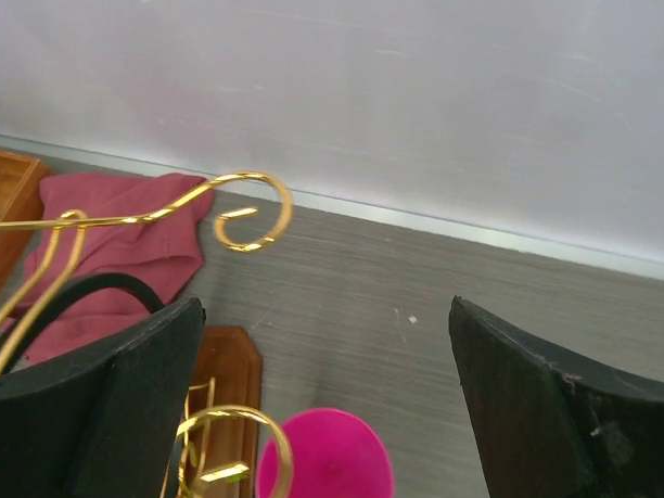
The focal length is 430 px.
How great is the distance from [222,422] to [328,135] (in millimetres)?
303

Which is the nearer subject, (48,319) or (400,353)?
(48,319)

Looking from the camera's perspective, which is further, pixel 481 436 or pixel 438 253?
pixel 438 253

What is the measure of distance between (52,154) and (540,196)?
61.6cm

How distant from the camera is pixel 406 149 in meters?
0.419

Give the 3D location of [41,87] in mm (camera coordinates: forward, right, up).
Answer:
(475, -325, 181)

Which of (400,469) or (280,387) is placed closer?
(400,469)

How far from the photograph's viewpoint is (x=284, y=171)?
512 mm

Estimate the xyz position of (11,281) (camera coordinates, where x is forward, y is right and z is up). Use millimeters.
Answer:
(496, -378, -38)

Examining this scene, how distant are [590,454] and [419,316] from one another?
1.290ft

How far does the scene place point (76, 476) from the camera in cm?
7.6

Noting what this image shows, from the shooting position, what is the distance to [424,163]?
0.431 metres

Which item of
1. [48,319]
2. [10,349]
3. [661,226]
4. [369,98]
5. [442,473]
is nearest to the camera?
[10,349]

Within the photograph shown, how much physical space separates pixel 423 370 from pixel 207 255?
273 mm

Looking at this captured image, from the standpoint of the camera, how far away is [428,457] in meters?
0.402

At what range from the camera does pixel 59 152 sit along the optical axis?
22.76 inches

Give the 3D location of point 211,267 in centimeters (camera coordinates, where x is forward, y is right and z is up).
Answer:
(49.1, -13.9, -2.1)

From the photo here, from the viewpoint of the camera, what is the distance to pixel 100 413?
0.276 feet

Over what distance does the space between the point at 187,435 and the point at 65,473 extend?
373mm

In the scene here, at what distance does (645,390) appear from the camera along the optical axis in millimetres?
70

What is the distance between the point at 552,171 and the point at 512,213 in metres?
0.084

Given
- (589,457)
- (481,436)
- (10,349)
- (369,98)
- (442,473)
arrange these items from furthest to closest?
(442,473)
(369,98)
(10,349)
(481,436)
(589,457)

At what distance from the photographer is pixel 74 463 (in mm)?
76
